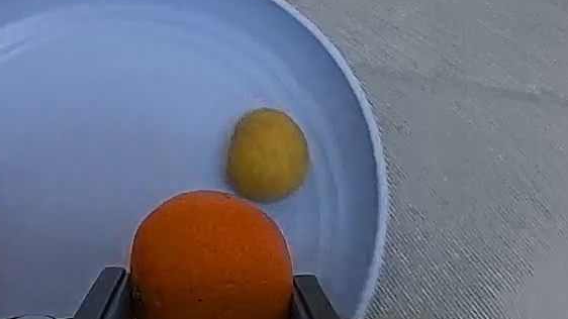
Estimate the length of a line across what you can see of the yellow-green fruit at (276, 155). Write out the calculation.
Real span: about 2.5 cm
Opposite edges: (226, 155), (309, 155)
Apparent span = 309 - 226 = 83 px
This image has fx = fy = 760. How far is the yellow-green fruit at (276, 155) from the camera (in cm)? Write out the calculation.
Depth = focal length * real span / apparent span = 760 * 2.5 / 83 = 22.9 cm
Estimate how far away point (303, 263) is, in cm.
21.4
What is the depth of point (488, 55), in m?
0.256
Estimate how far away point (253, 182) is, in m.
0.226
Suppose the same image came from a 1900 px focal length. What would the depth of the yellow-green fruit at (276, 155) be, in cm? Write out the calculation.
Depth = focal length * real span / apparent span = 1900 * 2.5 / 83 = 57.2 cm
